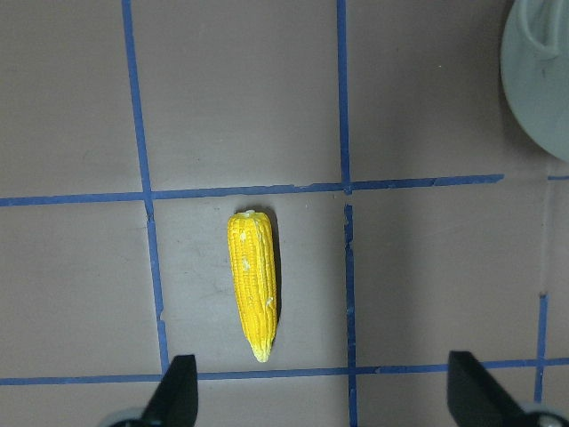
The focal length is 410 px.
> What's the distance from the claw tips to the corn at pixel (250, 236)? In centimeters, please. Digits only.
30.0
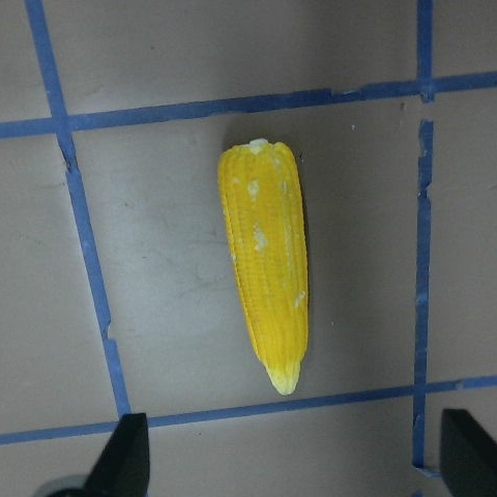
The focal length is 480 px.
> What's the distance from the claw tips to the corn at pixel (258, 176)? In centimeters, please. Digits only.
15.5
